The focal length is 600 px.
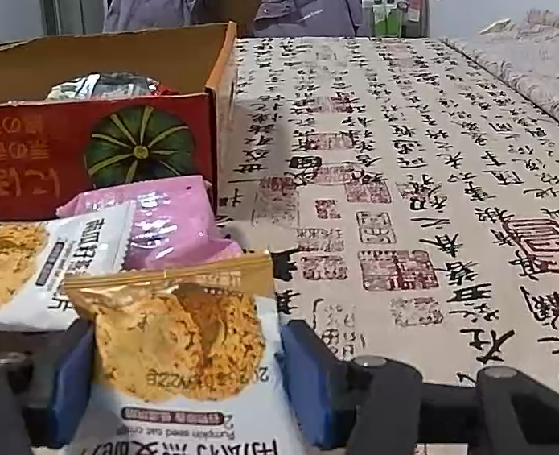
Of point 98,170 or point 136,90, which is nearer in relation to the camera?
point 98,170

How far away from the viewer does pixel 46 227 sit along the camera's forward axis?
23.0 centimetres

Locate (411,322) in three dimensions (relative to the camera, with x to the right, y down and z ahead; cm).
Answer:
(5.4, 3.8, 23.8)

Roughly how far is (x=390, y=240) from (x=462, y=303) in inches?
2.43

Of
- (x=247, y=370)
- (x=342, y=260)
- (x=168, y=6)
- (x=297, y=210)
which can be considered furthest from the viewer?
(x=168, y=6)

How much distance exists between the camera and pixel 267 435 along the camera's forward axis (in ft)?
0.390

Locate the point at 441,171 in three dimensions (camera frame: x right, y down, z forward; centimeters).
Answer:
(10.6, -3.5, 37.7)

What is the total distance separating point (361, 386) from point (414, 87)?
49.3 cm

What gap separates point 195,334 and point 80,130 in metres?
0.188

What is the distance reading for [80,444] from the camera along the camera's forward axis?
0.111 meters

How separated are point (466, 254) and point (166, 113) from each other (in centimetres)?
16.2

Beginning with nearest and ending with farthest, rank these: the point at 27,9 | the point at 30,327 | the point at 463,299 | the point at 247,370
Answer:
the point at 247,370 < the point at 30,327 < the point at 463,299 < the point at 27,9

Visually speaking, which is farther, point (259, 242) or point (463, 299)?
point (259, 242)

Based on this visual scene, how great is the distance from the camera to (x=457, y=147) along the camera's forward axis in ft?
1.359

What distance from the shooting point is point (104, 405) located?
119 mm

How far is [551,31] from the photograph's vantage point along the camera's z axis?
2.418 feet

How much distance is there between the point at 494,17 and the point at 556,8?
0.365m

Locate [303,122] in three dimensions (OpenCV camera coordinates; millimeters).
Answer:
(20, -82, 468)

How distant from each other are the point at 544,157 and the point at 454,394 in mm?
349

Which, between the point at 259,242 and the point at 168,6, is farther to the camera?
the point at 168,6

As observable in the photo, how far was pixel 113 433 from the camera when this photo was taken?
0.114 metres

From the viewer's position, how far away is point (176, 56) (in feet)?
1.614

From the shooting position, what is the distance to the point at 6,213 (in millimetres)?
314
